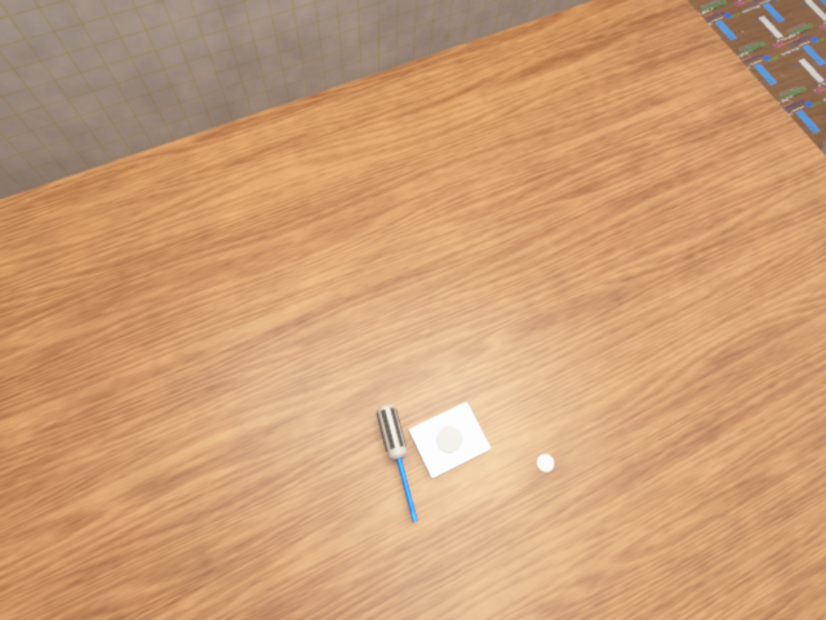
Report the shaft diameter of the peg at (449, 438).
3 cm.

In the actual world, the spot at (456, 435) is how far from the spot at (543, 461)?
10 cm.

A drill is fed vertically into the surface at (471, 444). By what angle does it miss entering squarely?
0 degrees.

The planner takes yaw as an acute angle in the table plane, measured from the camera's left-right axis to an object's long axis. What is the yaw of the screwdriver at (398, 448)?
74 degrees.

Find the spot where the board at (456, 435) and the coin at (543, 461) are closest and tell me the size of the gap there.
5 cm.

